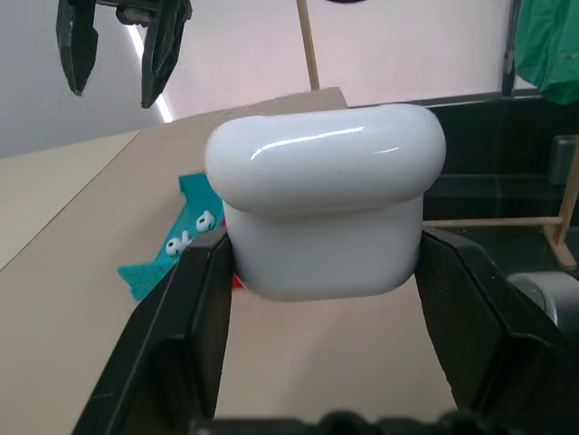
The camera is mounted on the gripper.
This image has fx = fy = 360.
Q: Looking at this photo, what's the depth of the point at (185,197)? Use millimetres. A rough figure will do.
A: 380
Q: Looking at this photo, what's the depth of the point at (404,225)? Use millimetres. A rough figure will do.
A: 83
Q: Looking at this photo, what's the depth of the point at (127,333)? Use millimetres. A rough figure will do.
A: 62
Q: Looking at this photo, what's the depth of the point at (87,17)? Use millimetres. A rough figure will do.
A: 209
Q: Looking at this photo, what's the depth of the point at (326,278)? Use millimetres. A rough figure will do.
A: 90
